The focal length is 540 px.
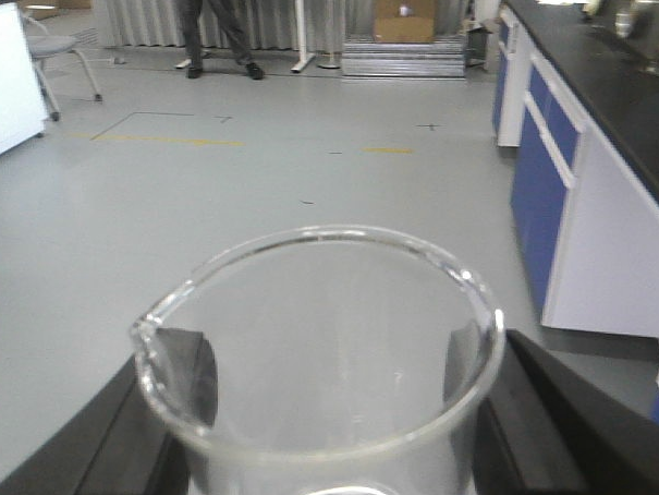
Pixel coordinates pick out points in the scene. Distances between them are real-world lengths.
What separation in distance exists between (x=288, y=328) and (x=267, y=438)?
0.03m

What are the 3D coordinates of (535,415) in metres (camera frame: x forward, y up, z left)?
(0.091, -0.028, -0.034)

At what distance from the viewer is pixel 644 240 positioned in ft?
4.42

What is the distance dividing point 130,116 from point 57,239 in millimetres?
1625

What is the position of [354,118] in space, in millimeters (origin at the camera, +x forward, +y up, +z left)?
(3454, 840, -162)

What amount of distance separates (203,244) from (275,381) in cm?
206.2

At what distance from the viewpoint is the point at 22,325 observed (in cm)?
171.9

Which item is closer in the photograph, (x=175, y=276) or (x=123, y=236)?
(x=175, y=276)

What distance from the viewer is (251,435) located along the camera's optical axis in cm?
10.8

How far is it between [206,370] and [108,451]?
3.2cm

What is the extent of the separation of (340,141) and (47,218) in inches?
61.57

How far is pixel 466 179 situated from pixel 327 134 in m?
0.96

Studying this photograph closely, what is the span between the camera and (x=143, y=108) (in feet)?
12.11

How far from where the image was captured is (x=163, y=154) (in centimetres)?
295.7

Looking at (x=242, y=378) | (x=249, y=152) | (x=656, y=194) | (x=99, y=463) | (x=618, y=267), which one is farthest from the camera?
(x=249, y=152)

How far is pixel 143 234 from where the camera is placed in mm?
2202

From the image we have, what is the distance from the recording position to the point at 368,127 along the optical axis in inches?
130.10

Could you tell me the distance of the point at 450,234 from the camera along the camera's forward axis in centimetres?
216.0

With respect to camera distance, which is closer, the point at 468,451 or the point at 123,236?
the point at 468,451

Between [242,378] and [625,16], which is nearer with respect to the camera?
[242,378]

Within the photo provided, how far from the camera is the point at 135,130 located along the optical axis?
3.30 meters

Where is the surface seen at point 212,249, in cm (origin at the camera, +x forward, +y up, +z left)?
(208.8, -0.5, 45.2)

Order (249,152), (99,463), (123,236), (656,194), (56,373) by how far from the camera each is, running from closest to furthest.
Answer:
(99,463) → (656,194) → (56,373) → (123,236) → (249,152)
